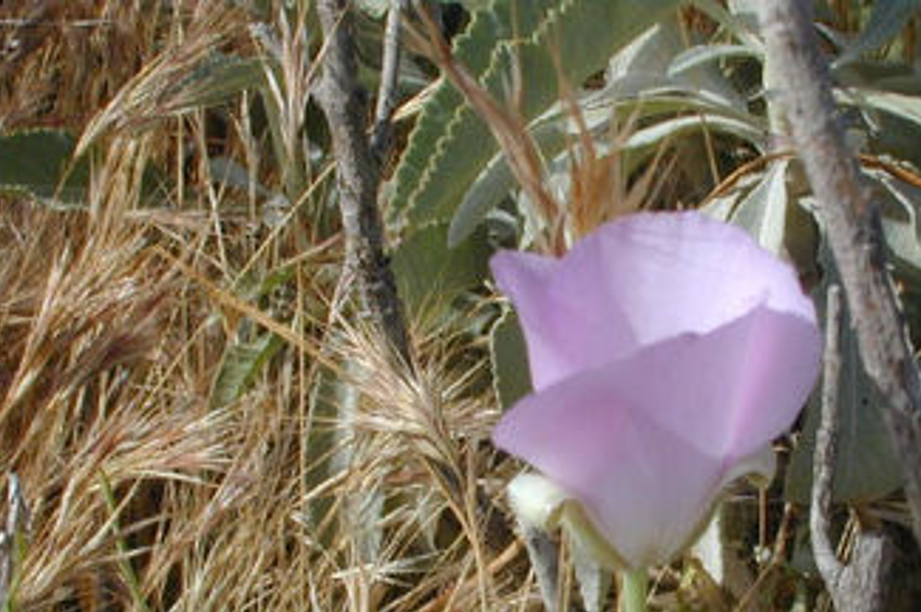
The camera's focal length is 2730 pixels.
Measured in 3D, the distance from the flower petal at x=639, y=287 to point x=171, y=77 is 11.5 in.
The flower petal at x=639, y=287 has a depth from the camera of 13.3 in.
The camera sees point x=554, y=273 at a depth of 13.1 in.
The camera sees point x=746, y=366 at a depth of 13.1 in.
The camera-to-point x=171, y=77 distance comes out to 23.9 in.
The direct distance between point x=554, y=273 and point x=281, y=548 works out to 9.7 in.
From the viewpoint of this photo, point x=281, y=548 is 22.4 in away.
